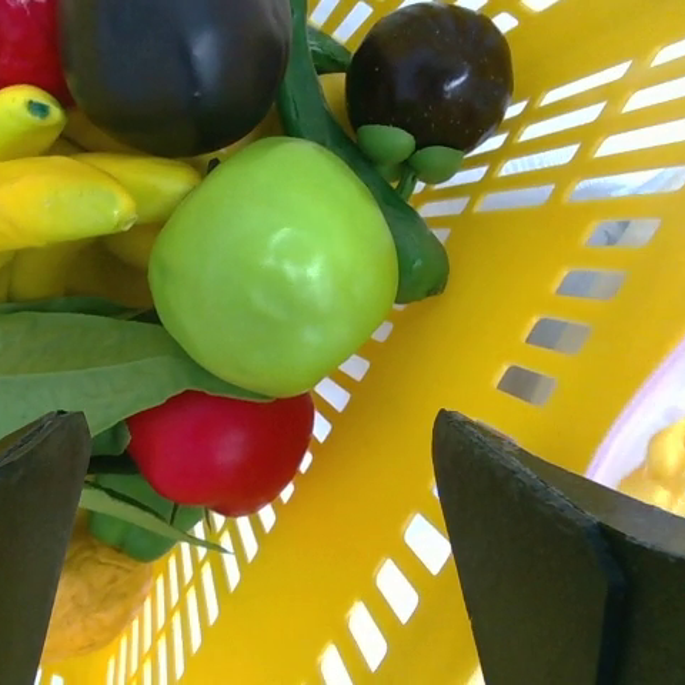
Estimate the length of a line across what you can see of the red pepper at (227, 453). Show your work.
Actual size: about 6.6 cm
Edges: (130, 452), (304, 455)
Size in the image = sqrt((304 - 130)^2 + (455 - 452)^2) = 174 px
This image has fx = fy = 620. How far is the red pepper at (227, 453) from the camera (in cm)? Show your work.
Depth = focal length * actual size / size in the image = 620 * 6.6 / 174 = 23.5 cm
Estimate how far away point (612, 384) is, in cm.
13.6
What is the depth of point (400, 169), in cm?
24.8
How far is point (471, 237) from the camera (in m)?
0.225
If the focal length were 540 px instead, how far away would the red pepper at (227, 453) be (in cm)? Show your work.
Depth = focal length * actual size / size in the image = 540 * 6.6 / 174 = 20.5 cm
